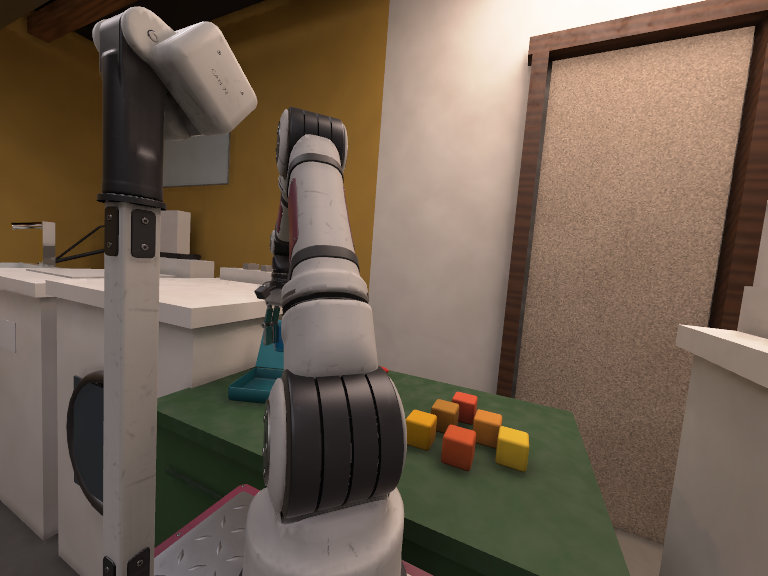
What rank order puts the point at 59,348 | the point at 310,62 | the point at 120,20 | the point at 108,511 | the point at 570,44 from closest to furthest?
1. the point at 120,20
2. the point at 108,511
3. the point at 59,348
4. the point at 570,44
5. the point at 310,62

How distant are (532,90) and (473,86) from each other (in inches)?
12.99

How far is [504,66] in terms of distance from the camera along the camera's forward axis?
1.593m

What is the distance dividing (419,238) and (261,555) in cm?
168.4

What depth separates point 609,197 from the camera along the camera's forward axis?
140.0cm

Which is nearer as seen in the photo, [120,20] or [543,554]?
[120,20]

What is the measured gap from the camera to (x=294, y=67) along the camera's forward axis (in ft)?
7.015

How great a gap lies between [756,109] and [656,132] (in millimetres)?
285

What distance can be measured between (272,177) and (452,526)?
2342mm

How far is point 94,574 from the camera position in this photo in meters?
1.034

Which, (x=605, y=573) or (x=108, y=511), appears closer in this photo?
(x=108, y=511)

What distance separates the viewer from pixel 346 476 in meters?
0.235

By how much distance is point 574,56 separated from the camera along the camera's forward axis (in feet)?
4.775

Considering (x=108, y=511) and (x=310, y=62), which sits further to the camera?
(x=310, y=62)

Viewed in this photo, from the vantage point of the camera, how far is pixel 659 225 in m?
1.332

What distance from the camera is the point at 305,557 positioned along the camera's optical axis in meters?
0.231

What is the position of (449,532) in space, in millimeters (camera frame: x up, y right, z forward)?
(-328, 88, 414)

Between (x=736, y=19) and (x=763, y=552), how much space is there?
1823mm

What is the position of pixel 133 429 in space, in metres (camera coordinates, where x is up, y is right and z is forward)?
(-0.134, -0.238, 0.293)

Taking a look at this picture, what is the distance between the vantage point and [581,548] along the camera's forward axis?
0.405 metres

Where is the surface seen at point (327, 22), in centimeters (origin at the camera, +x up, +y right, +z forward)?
(173.3, -36.9, 201.5)

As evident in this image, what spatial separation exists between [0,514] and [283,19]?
3090 mm

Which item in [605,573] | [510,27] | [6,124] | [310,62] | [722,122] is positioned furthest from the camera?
[6,124]
